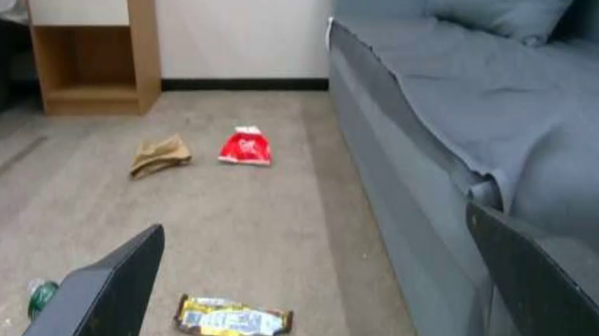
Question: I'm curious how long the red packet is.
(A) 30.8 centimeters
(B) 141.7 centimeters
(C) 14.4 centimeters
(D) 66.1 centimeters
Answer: (C) 14.4 centimeters

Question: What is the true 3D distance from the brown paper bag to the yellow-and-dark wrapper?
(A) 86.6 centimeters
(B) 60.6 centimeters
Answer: (B) 60.6 centimeters

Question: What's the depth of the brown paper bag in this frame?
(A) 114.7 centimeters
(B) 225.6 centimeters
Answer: (A) 114.7 centimeters

